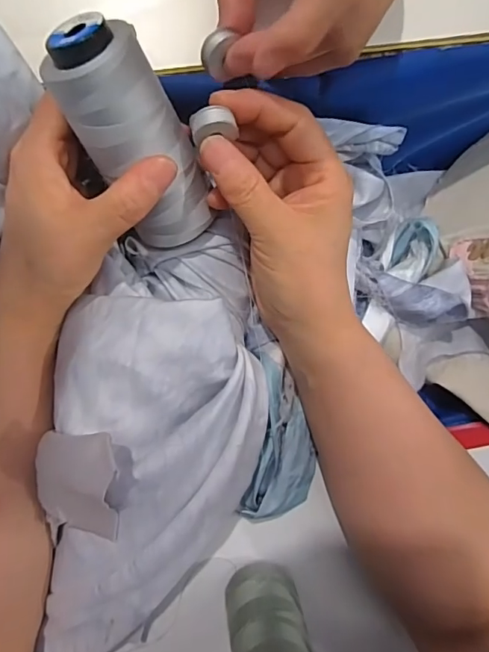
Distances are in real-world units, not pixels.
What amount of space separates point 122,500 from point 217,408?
0.065 metres

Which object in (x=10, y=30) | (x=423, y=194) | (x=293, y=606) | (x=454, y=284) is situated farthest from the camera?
(x=423, y=194)

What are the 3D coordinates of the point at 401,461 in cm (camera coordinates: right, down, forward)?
(8.2, 7.1, 25.4)

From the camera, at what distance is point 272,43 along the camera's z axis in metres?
0.174

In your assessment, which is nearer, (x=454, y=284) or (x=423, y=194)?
(x=454, y=284)

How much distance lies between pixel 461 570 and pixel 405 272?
177 millimetres

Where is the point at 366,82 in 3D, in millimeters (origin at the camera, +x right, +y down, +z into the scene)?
(64, -129, 256)

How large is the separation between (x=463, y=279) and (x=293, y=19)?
0.686ft

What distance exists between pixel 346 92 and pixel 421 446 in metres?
0.193

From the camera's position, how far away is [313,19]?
168mm

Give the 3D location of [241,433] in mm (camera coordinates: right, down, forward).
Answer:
(-2, 55, 244)

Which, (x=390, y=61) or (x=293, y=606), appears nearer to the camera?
(x=390, y=61)

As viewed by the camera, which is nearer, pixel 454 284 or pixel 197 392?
pixel 197 392

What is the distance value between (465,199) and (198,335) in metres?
0.225

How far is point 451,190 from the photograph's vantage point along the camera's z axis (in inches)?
13.72

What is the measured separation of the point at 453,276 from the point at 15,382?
273mm

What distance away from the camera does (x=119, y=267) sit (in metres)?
0.267

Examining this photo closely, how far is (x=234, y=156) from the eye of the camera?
223 millimetres

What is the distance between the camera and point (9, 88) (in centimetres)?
23.0

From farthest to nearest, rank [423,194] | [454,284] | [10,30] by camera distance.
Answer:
1. [423,194]
2. [454,284]
3. [10,30]

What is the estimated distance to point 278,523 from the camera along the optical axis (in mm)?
331

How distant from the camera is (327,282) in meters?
0.239

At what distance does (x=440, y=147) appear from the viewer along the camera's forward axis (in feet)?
1.140
